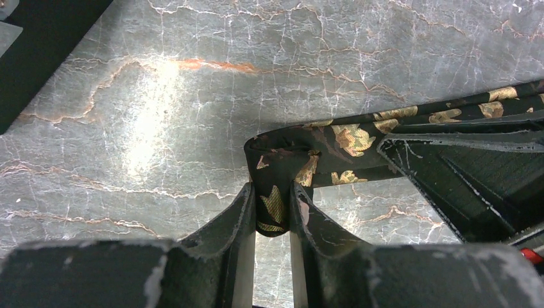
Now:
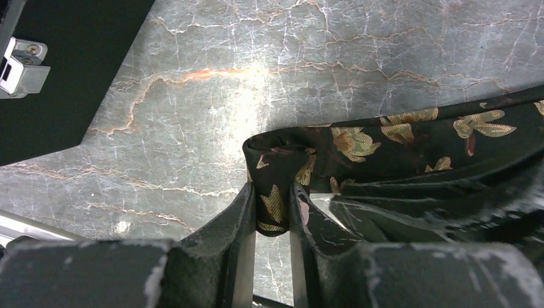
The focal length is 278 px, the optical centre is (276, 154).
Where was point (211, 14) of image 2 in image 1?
[207, 0]
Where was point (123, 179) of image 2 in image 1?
[70, 180]
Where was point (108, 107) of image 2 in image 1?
[56, 88]
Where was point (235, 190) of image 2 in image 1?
[216, 192]
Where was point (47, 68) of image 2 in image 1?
[19, 29]
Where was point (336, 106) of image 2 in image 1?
[323, 111]
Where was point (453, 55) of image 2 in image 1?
[416, 76]
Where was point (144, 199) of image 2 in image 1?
[99, 203]
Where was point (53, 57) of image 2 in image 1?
[19, 14]
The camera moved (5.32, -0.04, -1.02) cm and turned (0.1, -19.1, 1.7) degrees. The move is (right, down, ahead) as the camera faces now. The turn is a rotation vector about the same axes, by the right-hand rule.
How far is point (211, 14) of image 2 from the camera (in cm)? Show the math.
In image 1: (207, 0)
Lens distortion: small
With the camera's turn undone = (207, 0) rotated by (-0.1, 19.1, -1.7) degrees = (297, 6)
Parallax in x = 297 - 211 = 86 px
Pixels from centre = 297 - 276 = 21 px
Depth = (focal length * move right - pixels from centre * move ahead) / parallax = (278 * 5.32 - 21 * (-1.02)) / 86 = (1478.96 - (-21.42)) / 86 = 1500.38 / 86 = 17.4 cm
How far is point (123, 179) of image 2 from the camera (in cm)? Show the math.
In image 1: (70, 180)
Lens distortion: small
With the camera's turn undone = (70, 180) rotated by (-0.1, 19.1, -1.7) degrees = (189, 180)
Parallax in x = 189 - 123 = 66 px
Pixels from centre = 189 - 276 = -87 px
Depth = (focal length * move right - pixels from centre * move ahead) / parallax = (278 * 5.32 - (-87) * (-1.02)) / 66 = (1478.96 - 88.74) / 66 = 1390.22 / 66 = 21.1 cm
